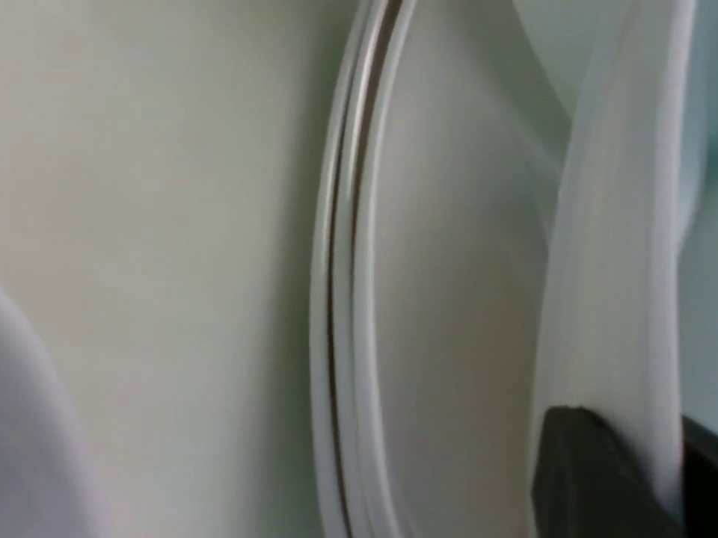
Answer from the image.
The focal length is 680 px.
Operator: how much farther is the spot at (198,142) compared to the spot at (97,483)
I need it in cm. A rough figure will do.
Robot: 4
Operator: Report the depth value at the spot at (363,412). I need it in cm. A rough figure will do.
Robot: 16
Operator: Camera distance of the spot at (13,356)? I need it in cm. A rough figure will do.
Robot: 13
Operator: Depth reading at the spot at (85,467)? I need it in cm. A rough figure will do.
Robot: 14
